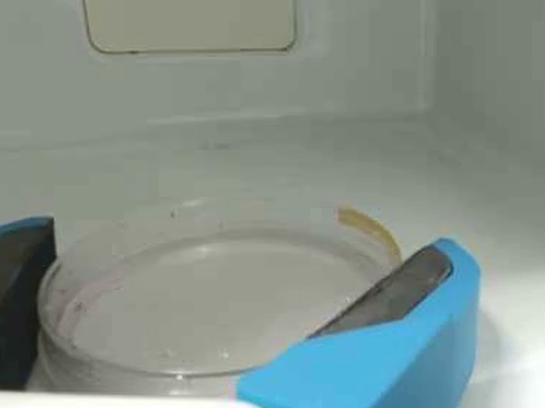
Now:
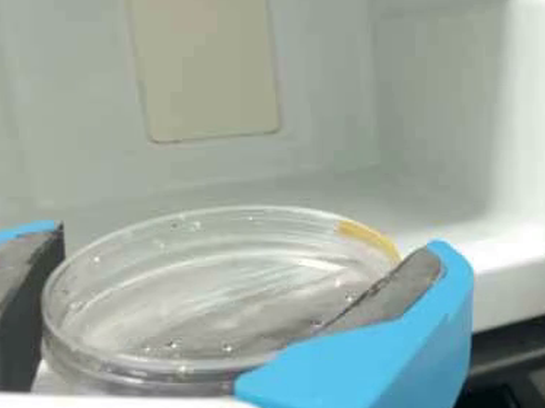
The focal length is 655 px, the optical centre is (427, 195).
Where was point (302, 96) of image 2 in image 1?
out of view
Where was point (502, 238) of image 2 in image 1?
out of view
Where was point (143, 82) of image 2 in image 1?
out of view
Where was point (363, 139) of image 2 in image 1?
[413, 70]
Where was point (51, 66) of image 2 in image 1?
out of view
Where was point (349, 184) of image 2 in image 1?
[391, 142]
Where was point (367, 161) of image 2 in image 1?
[415, 102]
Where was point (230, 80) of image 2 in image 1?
out of view
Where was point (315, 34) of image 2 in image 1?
out of view
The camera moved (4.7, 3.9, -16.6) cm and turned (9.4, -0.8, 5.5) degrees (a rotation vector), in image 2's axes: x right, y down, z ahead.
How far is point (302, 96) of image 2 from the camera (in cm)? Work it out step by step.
In image 1: out of view, so can't triangulate
Estimated depth: about 53.2 cm
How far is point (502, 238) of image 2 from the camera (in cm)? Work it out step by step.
In image 1: out of view, so can't triangulate
Estimated depth: about 36.2 cm
